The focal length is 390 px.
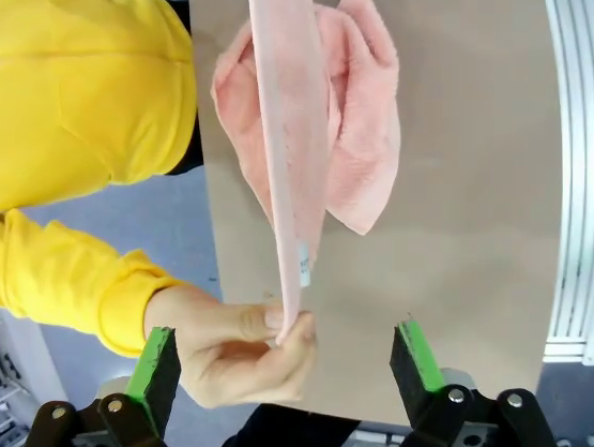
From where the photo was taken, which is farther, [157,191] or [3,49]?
[157,191]

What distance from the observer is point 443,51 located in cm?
49.6

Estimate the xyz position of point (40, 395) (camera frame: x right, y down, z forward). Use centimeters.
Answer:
(-264.3, 177.0, 311.1)

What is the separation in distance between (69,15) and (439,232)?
0.648 metres

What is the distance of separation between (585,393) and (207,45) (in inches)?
80.07

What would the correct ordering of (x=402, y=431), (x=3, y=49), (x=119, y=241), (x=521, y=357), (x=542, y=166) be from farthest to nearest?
(x=119, y=241)
(x=402, y=431)
(x=521, y=357)
(x=542, y=166)
(x=3, y=49)

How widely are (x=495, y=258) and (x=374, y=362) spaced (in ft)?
0.916

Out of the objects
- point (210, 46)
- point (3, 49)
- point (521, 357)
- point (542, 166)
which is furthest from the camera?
point (210, 46)

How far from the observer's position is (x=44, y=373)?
9.545 feet

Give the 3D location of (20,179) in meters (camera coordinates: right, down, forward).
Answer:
(-0.374, -0.060, 0.432)

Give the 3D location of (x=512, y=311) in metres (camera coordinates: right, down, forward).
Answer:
(0.342, 0.138, 0.541)

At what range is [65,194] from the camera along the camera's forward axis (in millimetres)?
530

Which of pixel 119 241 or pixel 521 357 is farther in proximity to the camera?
pixel 119 241

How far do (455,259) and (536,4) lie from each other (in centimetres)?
40.9

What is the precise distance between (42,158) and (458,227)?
1.993 feet

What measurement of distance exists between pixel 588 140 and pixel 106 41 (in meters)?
0.828

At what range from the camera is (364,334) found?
25.58 inches

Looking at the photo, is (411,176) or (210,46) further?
(210,46)

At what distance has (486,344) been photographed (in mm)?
568

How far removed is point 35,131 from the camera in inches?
16.88

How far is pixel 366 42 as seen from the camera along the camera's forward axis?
19.11 inches

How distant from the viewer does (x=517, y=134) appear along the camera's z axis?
1.588ft

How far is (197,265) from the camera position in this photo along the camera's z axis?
6.188 ft
